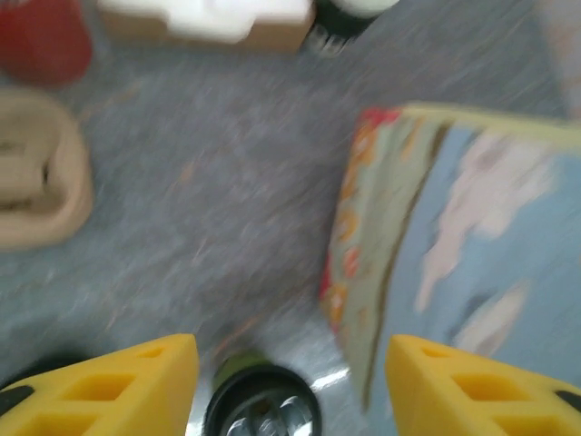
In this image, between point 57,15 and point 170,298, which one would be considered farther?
point 170,298

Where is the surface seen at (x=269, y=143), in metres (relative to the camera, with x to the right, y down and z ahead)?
(-0.019, -0.083, 0.396)

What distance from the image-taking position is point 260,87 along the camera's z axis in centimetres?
40.1

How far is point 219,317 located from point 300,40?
0.31 meters

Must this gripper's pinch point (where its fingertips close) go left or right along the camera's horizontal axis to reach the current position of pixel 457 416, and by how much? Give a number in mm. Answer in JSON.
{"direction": "right", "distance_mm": 27}

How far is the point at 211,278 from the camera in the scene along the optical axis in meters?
0.37

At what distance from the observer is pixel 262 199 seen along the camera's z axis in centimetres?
38.8

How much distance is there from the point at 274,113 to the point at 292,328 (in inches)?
9.37

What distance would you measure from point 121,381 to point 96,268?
0.31m

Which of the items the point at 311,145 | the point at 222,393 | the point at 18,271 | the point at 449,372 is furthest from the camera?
the point at 311,145

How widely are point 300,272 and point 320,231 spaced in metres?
0.05

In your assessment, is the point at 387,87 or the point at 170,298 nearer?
the point at 170,298

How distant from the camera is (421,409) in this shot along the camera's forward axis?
7.2 cm

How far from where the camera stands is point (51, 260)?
0.33 metres

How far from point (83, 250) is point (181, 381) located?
30.5cm

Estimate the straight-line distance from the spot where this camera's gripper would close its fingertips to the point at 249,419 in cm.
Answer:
17.8

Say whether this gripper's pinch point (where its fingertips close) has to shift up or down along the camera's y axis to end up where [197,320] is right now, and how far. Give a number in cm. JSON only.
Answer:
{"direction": "down", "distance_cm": 6.7}

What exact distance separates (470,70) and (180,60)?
38.1 cm

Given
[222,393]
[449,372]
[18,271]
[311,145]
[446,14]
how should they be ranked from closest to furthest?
1. [449,372]
2. [222,393]
3. [18,271]
4. [311,145]
5. [446,14]

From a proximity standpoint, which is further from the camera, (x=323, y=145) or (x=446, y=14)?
(x=446, y=14)

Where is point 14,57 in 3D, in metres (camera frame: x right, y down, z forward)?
(-0.223, -0.132, 0.290)

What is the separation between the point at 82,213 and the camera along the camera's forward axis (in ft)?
0.90

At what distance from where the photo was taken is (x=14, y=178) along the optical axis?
27.8cm

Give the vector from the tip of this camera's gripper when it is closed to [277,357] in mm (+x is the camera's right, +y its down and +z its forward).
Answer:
(-10, 111, 281)

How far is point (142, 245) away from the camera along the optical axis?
351 millimetres

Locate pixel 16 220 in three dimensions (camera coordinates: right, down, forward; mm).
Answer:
(-187, 1, 246)

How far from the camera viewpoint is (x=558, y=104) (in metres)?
0.52
